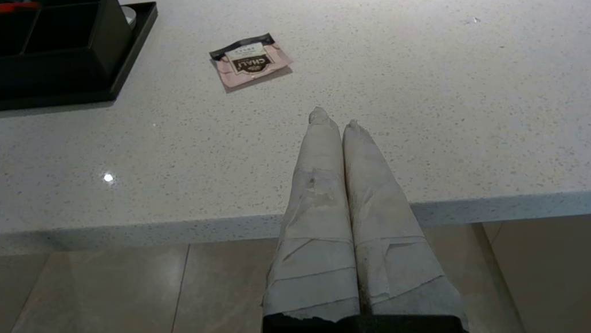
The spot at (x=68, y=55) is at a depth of 43 centimetres.
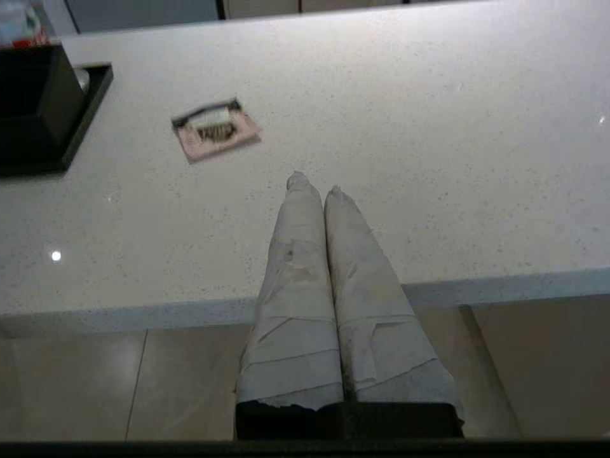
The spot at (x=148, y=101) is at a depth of 55 centimetres.
